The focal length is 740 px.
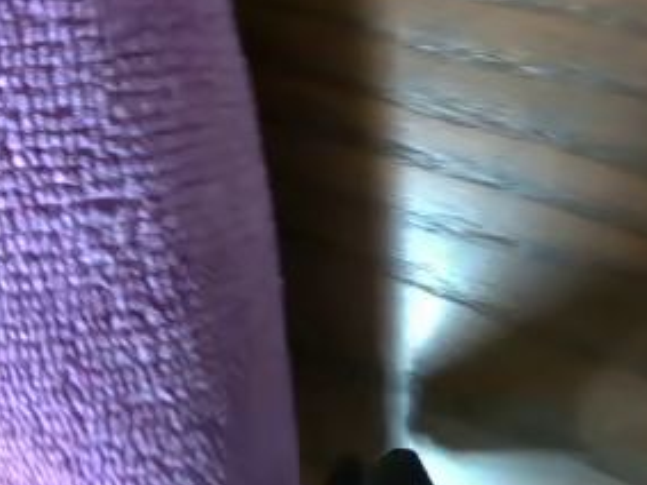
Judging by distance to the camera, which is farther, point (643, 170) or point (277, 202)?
point (277, 202)

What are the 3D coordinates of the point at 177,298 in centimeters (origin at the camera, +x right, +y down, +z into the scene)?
(-1.7, 0.6, 8.8)

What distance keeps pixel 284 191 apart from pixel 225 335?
0.069ft

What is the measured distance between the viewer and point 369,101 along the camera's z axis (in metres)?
0.089

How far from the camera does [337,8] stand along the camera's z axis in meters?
0.087

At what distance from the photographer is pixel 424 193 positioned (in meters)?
0.090

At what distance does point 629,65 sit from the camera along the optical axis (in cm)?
7.4

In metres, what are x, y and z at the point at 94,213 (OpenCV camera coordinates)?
(-0.026, -0.003, 0.085)

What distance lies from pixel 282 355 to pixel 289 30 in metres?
0.042

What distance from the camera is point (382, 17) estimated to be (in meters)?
0.085

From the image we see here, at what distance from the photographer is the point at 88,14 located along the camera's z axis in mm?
79

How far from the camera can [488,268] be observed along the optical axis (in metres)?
0.090

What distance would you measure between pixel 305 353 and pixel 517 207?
0.128 ft

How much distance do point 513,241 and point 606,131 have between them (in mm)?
17

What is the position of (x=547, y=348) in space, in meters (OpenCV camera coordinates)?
(0.027, 0.013, 0.090)

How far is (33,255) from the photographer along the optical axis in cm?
8.9

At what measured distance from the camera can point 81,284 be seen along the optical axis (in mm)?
88

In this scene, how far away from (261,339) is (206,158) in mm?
24

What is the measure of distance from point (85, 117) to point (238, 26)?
0.024m

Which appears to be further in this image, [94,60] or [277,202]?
[277,202]
